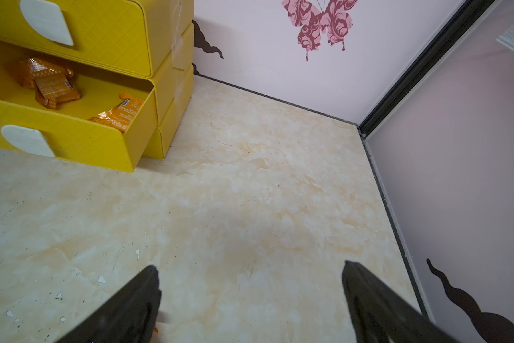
[request] In the wrist camera image, what side-to-side and up-down translation aligns the tool tip with the orange foil-wrapped cookie seen at (44, 74)?
[reply] 11.4 inches to the left, 2.9 inches up
[request] How far ahead of the fingertips, along the gripper's axis, is the orange foil-wrapped cookie seen at (44, 74)?
[reply] around 8.8 inches
[request] For alignment with the yellow drawer seen at (157, 149), would you move the gripper left or right?
[reply] left
[request] How far from the camera would you say the yellow drawer seen at (157, 149) is?
[reply] around 12.9 inches
